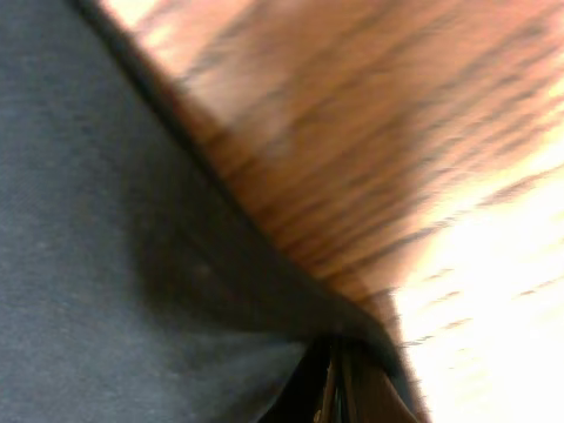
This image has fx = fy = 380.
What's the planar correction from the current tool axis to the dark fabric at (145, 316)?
4.7 centimetres to the left, then 0.9 centimetres up.

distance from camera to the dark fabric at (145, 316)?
9.3 centimetres.

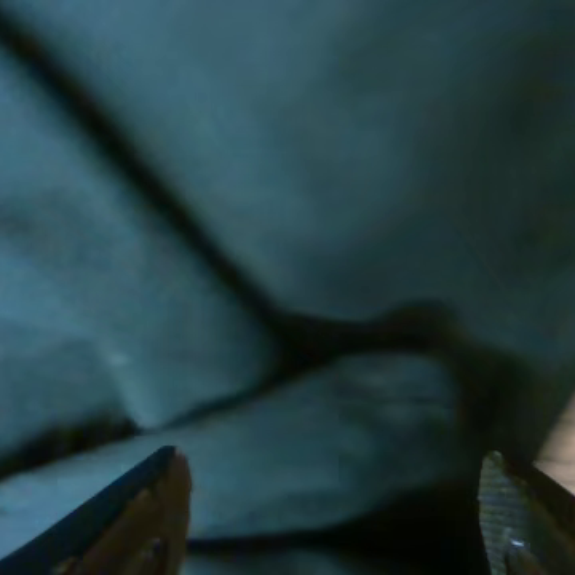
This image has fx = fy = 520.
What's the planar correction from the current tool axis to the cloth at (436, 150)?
2.3 centimetres to the right, then 5.0 centimetres up.

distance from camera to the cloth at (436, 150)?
11.9 centimetres.

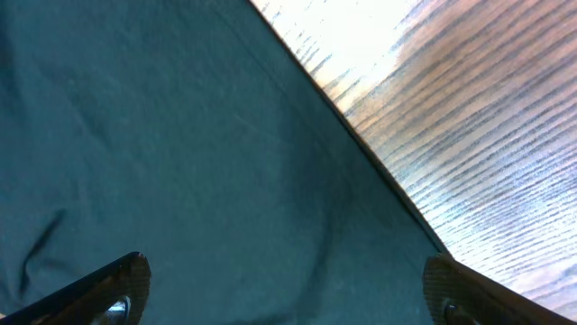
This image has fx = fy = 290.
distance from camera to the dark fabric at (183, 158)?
21.1 centimetres.

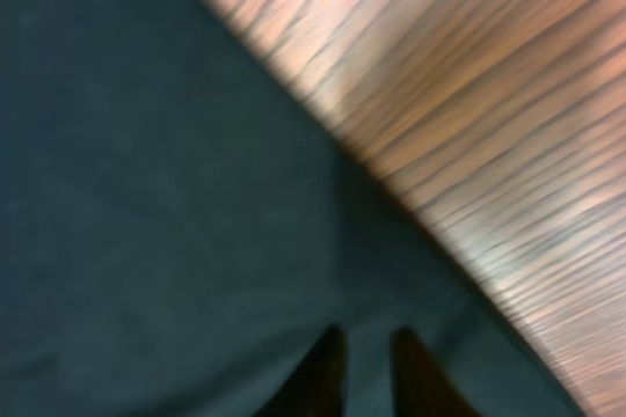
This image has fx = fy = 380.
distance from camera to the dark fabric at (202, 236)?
17.4 centimetres.

